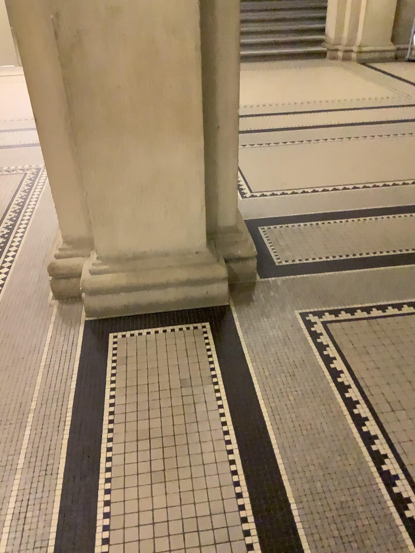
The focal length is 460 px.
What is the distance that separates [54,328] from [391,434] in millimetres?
1541

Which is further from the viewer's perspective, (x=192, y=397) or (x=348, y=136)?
(x=348, y=136)

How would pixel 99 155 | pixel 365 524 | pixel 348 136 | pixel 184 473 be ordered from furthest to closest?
pixel 348 136 > pixel 99 155 > pixel 184 473 > pixel 365 524

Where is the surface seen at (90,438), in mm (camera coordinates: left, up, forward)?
(423, -614, 1674)

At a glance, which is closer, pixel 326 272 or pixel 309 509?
pixel 309 509

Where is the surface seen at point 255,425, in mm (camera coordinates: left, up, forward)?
(-179, -573, 1694)

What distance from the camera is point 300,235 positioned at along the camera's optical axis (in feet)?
9.64

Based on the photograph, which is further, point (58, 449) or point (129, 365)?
point (129, 365)

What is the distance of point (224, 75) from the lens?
2004mm

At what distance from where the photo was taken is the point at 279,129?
15.8 ft

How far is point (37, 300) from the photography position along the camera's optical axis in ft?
8.00

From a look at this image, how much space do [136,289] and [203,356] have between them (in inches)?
19.0

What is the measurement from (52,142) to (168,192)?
22.3 inches

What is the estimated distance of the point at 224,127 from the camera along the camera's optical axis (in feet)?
6.98

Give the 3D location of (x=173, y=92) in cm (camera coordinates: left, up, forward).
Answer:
(14, 71, 184)

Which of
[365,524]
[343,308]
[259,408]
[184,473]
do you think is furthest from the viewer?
[343,308]

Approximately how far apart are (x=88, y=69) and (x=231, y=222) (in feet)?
3.29

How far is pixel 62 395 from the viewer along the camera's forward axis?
1851 millimetres

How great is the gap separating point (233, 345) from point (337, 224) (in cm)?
139

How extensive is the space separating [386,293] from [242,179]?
1700 mm

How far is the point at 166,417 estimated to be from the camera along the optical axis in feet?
5.74

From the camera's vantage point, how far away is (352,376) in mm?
1898

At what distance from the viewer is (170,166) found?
6.57 ft
